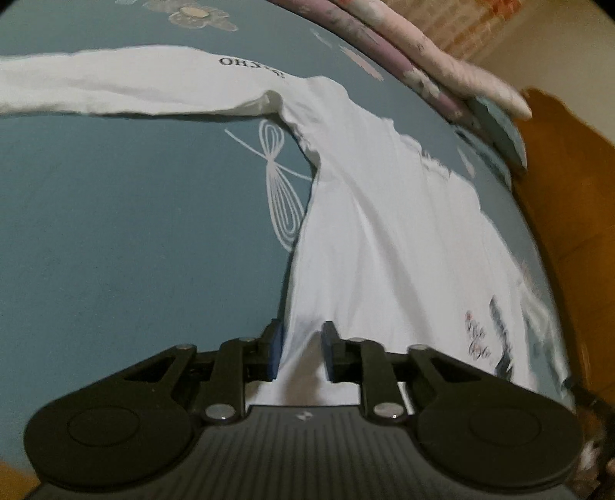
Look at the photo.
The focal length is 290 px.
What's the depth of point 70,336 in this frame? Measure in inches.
4.2
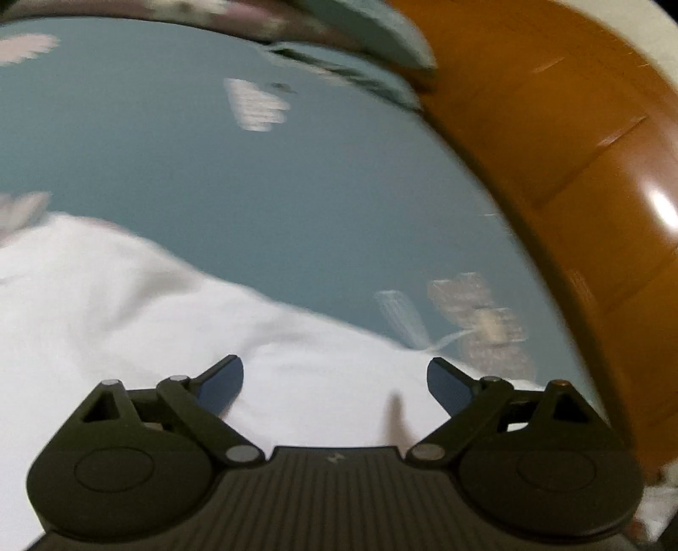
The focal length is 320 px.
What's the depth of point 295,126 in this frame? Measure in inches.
13.4
